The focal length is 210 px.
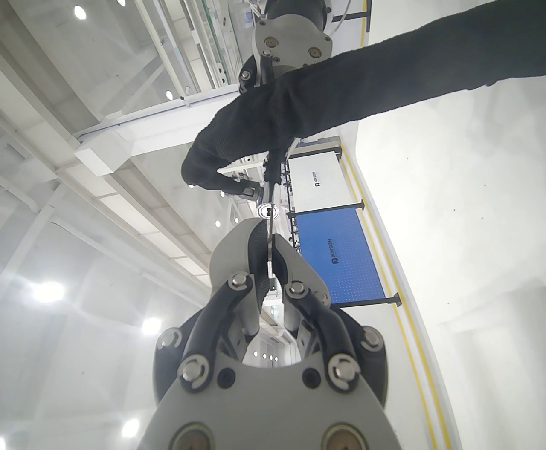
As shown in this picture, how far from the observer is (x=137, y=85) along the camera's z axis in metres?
3.99

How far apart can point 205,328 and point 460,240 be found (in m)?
0.41

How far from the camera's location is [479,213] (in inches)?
10.54

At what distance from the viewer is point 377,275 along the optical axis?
2643mm

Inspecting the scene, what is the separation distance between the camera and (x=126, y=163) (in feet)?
14.71

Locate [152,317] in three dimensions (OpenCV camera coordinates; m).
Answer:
(-2.842, 2.016, 4.819)

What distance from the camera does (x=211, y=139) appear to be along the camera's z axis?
126mm

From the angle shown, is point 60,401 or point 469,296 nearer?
point 469,296

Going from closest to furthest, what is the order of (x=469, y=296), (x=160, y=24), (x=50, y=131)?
1. (x=469, y=296)
2. (x=50, y=131)
3. (x=160, y=24)

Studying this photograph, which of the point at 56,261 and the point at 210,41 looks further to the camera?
the point at 210,41

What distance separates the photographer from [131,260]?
4.88 m

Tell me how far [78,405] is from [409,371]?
5.03m

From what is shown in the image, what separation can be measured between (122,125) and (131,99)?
0.56 metres

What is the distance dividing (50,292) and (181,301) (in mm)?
3043

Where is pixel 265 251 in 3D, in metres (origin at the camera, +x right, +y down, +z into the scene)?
(-0.002, 0.010, 0.123)

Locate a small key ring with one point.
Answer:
(267,210)

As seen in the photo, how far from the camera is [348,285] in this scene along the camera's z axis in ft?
8.65

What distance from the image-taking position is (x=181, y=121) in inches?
162.70
